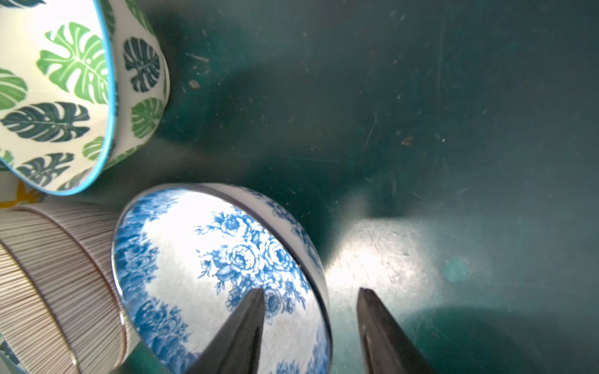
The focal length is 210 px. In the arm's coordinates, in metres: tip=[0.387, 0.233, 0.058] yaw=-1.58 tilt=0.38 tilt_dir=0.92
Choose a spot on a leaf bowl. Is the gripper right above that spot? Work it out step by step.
Leaf bowl: at (84, 83)
Where the gripper would land: (325, 250)
Error right in the picture ≈ -0.159 m
Error up in the picture ≈ 0.098 m
Picture right, in the arm's axes = (cos(yaw), sin(yaw)) = (cos(-1.58), sin(-1.58)) = (-0.009, -1.000)
Picture up, in the arm's axes = (-sin(yaw), cos(yaw)) = (1.000, -0.009)
Move = error right * picture right + error up * picture up = -0.159 * (-0.009, -1.000) + 0.098 * (1.000, -0.009) = (0.099, 0.158) m
Goal = tip + move = (0.387, 0.233) + (0.099, 0.158) = (0.486, 0.391) m
Length of the move = sqrt(0.099^2 + 0.158^2) = 0.186 m
Lined up (within 0.02 m)? 0.186 >= 0.02, so no
